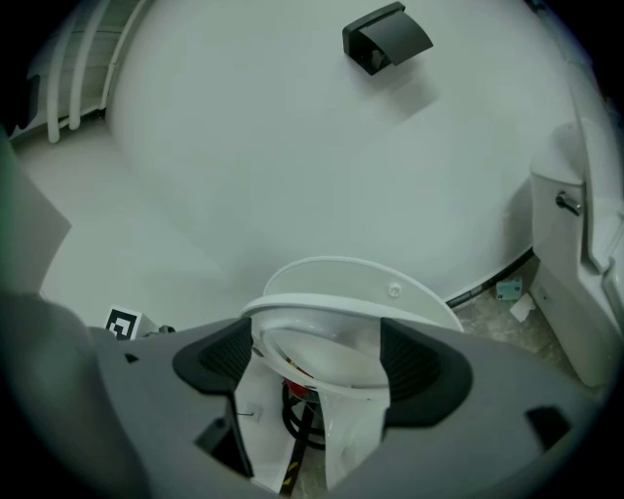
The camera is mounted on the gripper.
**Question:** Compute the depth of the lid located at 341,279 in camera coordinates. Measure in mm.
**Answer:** 175 millimetres.

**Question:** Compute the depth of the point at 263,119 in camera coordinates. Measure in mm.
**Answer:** 331 millimetres.

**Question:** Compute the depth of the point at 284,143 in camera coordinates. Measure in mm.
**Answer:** 364 millimetres.

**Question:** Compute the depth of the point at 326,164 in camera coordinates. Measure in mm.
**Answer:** 375 millimetres.

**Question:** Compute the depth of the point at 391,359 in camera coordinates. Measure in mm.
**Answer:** 62 millimetres.

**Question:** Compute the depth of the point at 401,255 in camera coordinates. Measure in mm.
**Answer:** 474 millimetres.

